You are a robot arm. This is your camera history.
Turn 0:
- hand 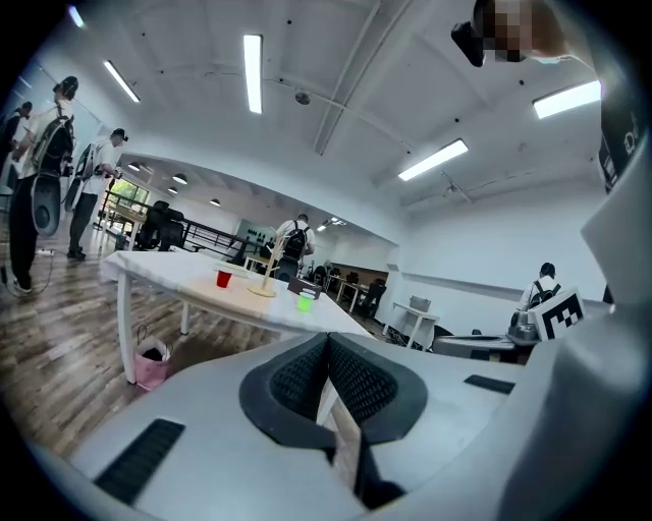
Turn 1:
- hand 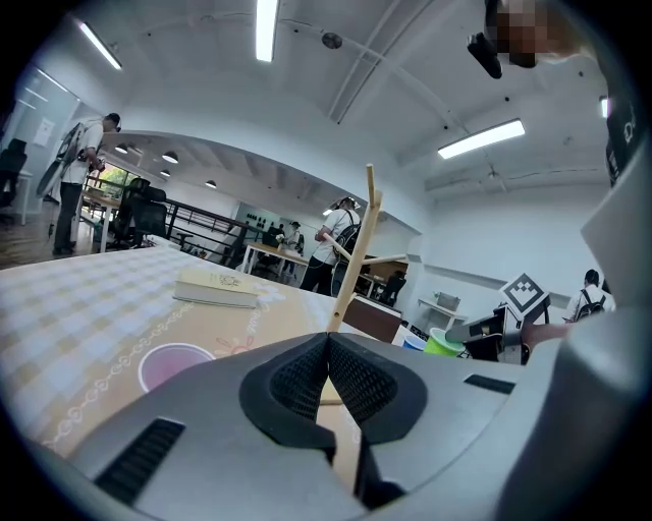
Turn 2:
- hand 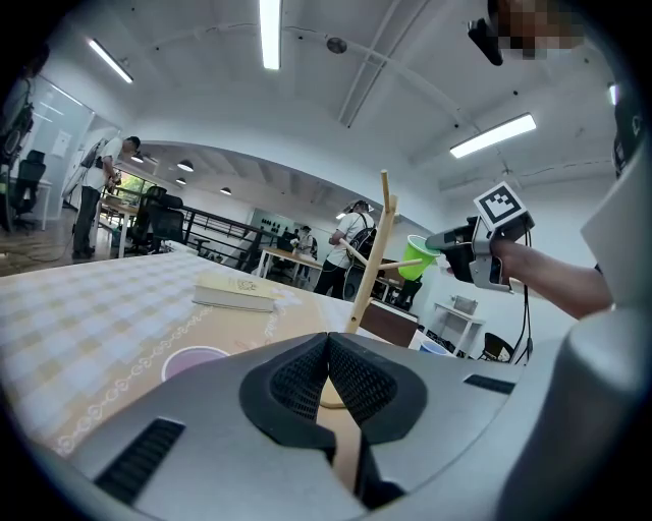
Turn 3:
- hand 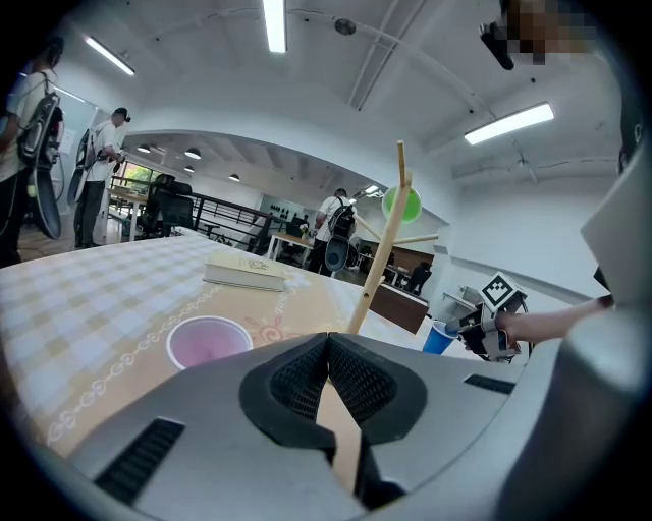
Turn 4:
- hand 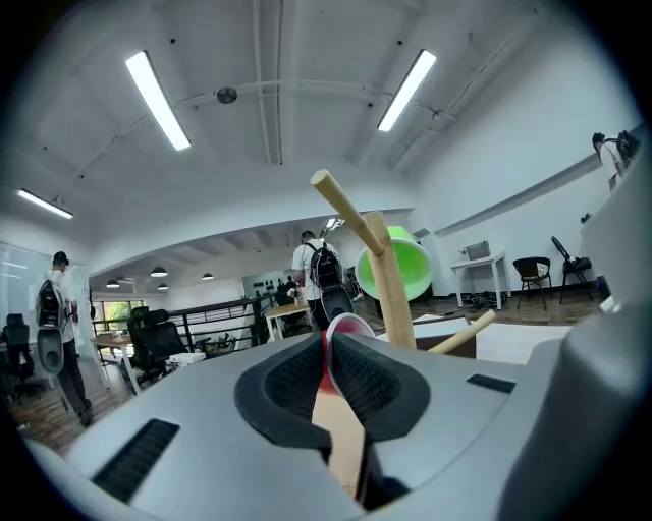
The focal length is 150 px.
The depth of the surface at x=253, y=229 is 8.9 ft.
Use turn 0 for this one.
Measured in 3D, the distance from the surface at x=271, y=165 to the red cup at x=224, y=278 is 11.4 ft.
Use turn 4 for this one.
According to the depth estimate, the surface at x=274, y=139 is 7.6 ft from the camera.
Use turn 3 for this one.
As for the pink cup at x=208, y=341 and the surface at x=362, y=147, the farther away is the surface at x=362, y=147.
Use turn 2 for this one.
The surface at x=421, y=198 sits 10.3 ft from the camera.
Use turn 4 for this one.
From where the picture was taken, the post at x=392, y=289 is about 0.4 ft away.
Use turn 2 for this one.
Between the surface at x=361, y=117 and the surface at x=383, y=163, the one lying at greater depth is the surface at x=383, y=163.
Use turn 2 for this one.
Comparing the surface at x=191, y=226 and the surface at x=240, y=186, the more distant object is the surface at x=240, y=186.
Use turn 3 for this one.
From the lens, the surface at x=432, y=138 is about 7.7 ft away.
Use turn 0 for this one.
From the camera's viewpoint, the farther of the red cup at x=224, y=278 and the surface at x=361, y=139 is the surface at x=361, y=139.
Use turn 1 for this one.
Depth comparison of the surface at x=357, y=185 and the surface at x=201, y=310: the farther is the surface at x=357, y=185.
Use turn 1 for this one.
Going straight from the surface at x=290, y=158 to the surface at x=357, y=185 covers 4.5 ft.
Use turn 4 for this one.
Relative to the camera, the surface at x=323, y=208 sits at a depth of 9.6 ft.
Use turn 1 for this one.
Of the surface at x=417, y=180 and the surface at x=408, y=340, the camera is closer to the surface at x=408, y=340.
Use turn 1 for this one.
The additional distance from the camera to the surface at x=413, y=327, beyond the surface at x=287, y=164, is 2.2 ft.
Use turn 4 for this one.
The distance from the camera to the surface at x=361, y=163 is 10.4 ft.
